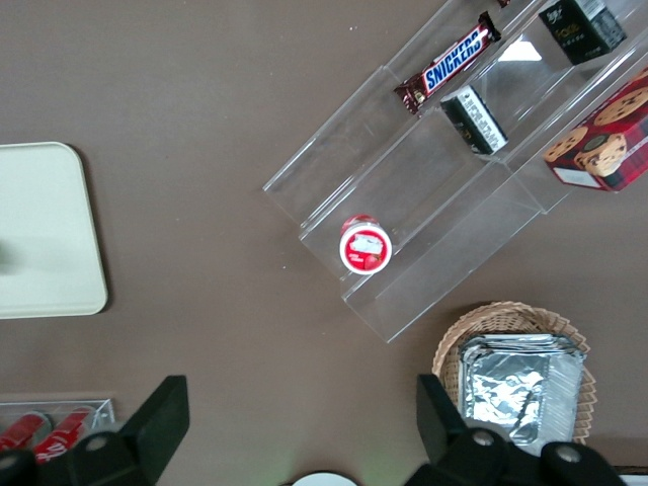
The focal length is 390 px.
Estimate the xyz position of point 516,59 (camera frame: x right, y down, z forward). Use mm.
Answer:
(248, -243, 510)

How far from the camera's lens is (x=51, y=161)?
567 millimetres

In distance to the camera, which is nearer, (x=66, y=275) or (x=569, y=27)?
(x=569, y=27)

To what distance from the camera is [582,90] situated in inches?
16.18

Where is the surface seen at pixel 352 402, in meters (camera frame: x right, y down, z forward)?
(0.040, 0.264, 0.646)

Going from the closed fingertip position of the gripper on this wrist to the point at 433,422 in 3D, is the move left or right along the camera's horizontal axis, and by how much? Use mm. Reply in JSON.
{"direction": "right", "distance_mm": 40}

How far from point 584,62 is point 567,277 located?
1.012 feet

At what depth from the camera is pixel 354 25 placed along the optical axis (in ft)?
1.704

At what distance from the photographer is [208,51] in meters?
0.531

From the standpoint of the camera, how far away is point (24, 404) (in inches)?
25.95

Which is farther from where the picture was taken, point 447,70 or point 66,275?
point 66,275

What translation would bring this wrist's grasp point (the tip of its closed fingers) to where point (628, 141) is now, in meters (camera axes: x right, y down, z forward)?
(0.258, -0.138, 0.165)

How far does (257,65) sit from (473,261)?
384 millimetres

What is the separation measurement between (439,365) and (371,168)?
0.304 m

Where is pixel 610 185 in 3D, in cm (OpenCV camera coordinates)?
(24.2, -5.0, 33.2)

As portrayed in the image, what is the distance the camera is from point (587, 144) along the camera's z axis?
347 mm

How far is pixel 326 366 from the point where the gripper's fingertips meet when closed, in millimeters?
500

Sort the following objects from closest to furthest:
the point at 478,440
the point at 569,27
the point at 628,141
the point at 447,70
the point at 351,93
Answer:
the point at 478,440 → the point at 628,141 → the point at 569,27 → the point at 447,70 → the point at 351,93

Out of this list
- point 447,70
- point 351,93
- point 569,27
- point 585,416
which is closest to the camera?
point 569,27

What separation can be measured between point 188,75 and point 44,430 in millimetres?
623

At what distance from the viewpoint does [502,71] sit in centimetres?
51.5

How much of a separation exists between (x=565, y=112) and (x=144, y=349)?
2.206 feet

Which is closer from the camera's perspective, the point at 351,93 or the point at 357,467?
the point at 351,93

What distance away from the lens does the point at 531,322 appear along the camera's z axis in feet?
1.901

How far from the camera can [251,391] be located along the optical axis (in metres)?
0.647

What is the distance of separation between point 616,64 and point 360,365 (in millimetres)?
510

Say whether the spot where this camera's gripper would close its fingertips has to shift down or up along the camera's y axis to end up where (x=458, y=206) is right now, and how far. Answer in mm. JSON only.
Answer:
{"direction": "up", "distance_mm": 95}
